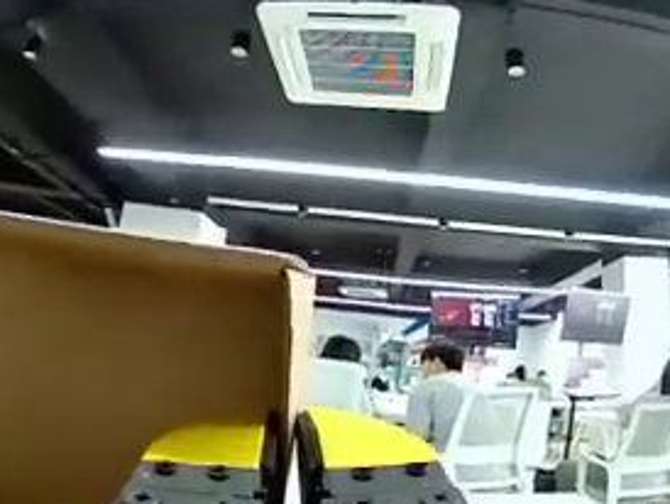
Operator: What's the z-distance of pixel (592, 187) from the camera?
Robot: 412.6 cm
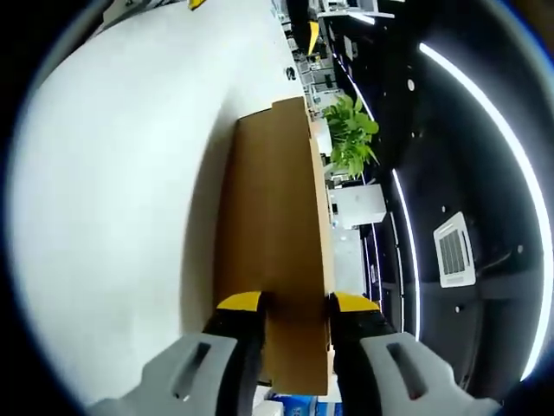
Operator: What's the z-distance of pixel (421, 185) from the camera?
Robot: 281.2 cm
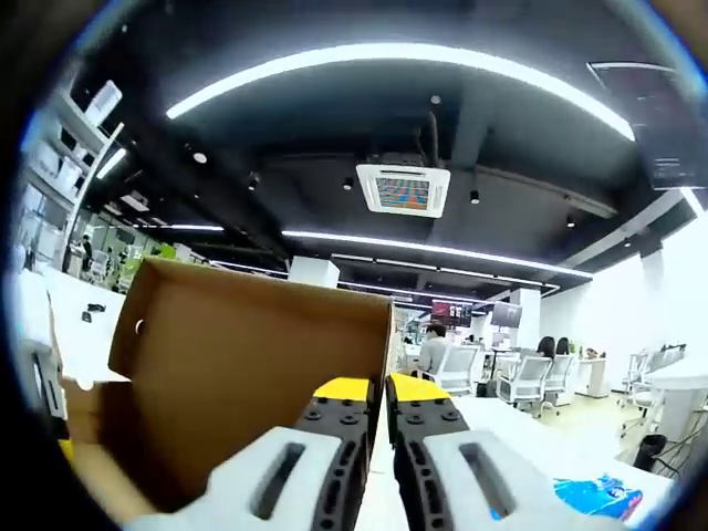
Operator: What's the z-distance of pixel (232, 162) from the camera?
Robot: 253.3 cm
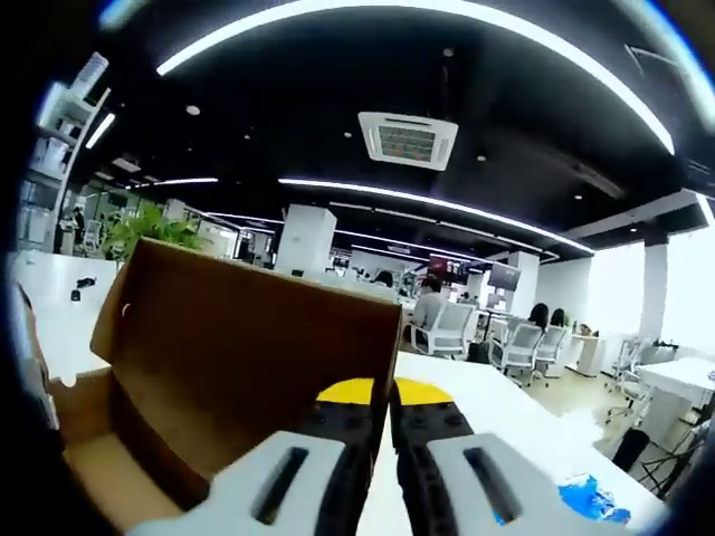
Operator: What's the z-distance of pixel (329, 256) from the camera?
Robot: 541.6 cm
